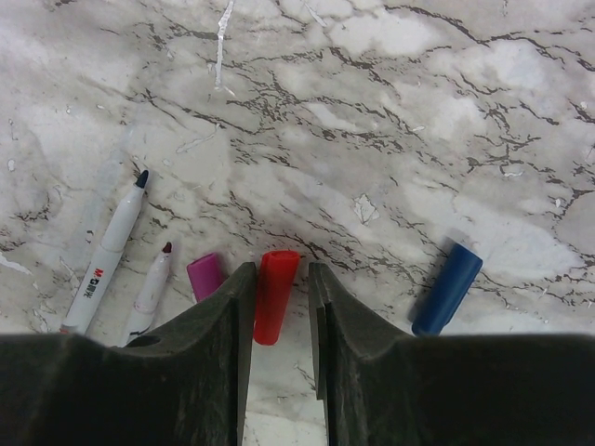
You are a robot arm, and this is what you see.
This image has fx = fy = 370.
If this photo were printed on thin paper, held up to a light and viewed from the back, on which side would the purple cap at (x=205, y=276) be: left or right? right
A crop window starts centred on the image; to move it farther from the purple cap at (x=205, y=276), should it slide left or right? right
